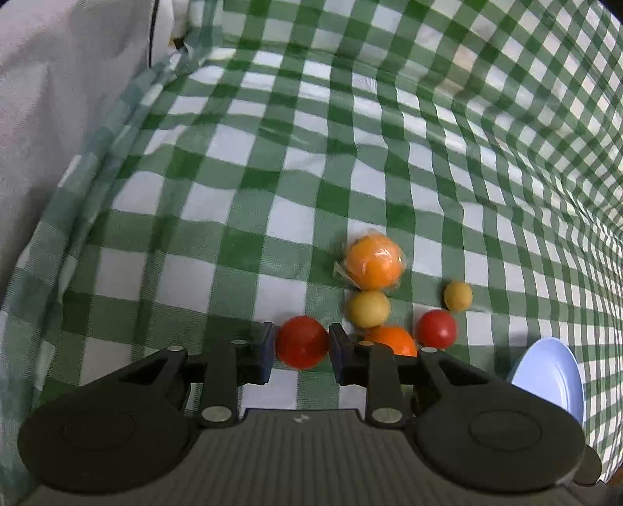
<question>To retreat from the green checked cloth near (457,129), should a gripper at the image's centre head left or right in the picture?
A) left
B) right</question>
<answer>A</answer>
<question>Does a band rising from the image's bottom edge touch the red fruit near (301,345) before it touches the orange near (375,266)?
A) no
B) yes</question>
<answer>B</answer>
<question>If someone accidentally deleted half the image and the part of the green checked cloth near (457,129) survived, which half went, left or right?
A) right
B) left</question>
<answer>B</answer>
